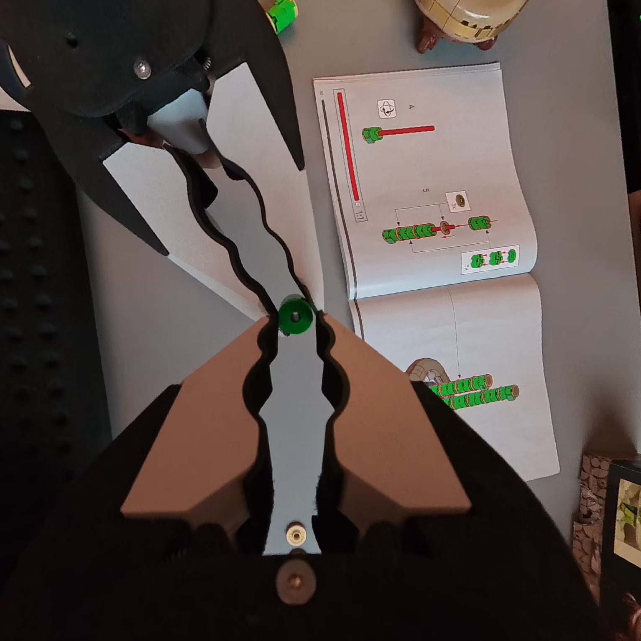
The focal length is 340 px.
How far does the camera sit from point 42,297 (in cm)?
24.1

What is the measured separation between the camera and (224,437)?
0.075 meters

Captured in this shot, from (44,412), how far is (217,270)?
204 millimetres

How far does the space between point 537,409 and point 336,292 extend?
0.727ft

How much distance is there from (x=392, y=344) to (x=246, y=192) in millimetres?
183

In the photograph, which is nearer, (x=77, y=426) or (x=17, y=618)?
(x=17, y=618)

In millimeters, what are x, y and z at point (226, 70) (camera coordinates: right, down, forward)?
(-35, -90, 129)

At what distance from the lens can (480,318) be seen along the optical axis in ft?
1.044

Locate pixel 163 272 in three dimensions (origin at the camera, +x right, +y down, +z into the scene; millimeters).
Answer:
(-132, -39, 278)

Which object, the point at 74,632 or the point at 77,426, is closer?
the point at 74,632

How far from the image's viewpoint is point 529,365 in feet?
1.074

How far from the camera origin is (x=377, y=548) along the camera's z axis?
0.180ft

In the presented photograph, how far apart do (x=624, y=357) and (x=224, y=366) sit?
16.06 inches

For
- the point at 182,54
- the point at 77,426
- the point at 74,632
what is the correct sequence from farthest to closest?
1. the point at 77,426
2. the point at 182,54
3. the point at 74,632

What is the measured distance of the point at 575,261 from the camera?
0.343 meters

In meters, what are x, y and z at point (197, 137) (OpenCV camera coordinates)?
(-0.057, -0.083, 0.159)

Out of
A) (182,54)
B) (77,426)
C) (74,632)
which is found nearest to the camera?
(74,632)

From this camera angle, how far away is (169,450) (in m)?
0.071

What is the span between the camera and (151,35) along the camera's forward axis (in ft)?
0.394

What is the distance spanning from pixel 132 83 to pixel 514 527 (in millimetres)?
170

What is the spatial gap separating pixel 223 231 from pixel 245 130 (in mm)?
165

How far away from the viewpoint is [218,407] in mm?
84

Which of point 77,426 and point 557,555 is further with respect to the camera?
point 77,426
